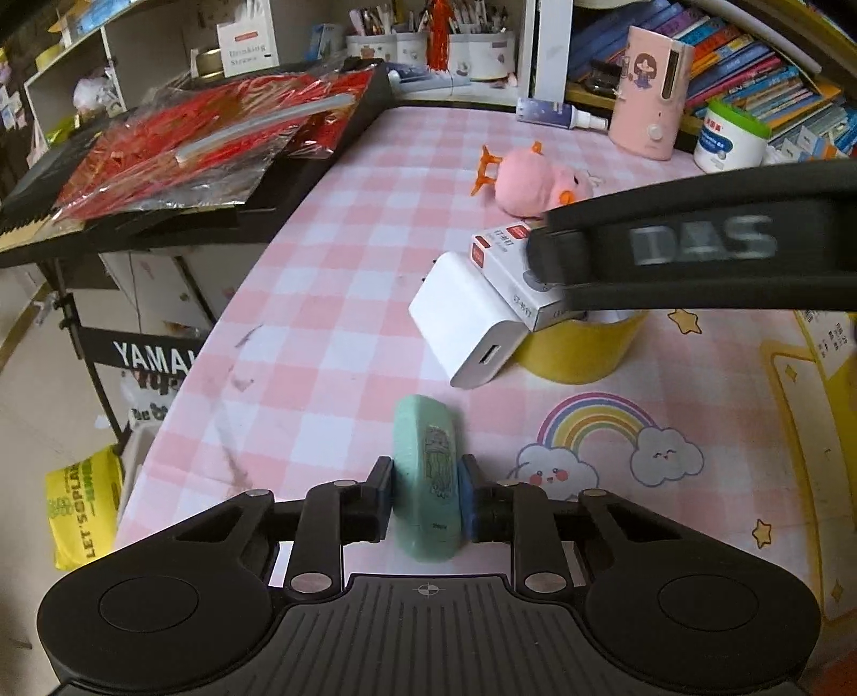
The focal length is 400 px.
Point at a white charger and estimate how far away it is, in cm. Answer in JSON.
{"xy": [462, 317], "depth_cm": 17.7}
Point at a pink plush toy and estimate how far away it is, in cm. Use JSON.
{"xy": [531, 184], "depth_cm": 25.5}
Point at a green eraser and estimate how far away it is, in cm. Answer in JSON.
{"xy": [427, 511], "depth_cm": 12.9}
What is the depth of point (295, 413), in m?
0.19
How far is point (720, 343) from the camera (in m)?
0.21
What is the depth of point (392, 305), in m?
0.23
